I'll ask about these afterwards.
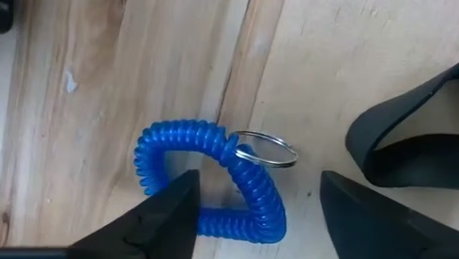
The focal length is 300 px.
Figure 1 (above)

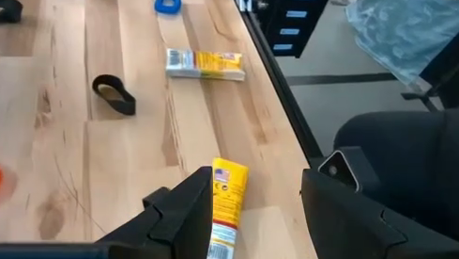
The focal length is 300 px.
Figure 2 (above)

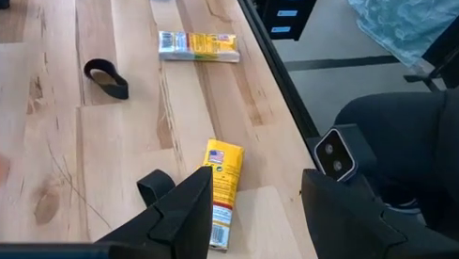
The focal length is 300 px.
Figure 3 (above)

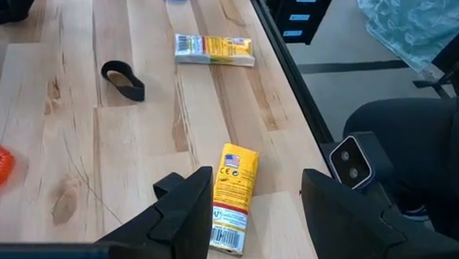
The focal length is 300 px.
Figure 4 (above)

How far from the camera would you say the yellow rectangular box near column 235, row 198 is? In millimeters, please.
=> About 260 millimeters.
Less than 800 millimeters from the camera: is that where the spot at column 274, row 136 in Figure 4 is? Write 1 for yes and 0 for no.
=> 1
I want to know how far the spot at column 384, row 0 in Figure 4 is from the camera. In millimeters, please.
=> About 1929 millimeters.
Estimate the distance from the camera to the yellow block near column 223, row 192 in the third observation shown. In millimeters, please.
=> About 261 millimeters.
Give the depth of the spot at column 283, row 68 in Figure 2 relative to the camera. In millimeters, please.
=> About 1754 millimeters.
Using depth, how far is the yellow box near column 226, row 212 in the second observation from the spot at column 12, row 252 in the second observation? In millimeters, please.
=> About 234 millimeters.
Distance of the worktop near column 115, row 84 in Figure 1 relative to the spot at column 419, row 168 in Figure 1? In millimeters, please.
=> About 107 millimeters.
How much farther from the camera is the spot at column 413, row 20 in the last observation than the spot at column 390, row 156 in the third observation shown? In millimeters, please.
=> 1120 millimeters.
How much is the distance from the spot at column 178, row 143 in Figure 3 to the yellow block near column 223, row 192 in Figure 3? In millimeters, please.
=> About 73 millimeters.
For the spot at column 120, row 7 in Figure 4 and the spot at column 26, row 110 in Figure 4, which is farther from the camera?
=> The spot at column 120, row 7 in Figure 4.
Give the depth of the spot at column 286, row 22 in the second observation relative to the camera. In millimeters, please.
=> About 647 millimeters.
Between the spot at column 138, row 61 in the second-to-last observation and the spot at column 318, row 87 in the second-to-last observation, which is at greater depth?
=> The spot at column 318, row 87 in the second-to-last observation.
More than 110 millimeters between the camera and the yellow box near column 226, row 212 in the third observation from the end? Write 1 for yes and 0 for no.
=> 1
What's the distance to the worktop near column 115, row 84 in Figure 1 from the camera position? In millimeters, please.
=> About 116 millimeters.
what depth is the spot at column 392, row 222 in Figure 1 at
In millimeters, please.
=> About 67 millimeters.
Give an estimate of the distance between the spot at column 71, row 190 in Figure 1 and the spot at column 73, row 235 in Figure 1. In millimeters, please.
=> About 21 millimeters.
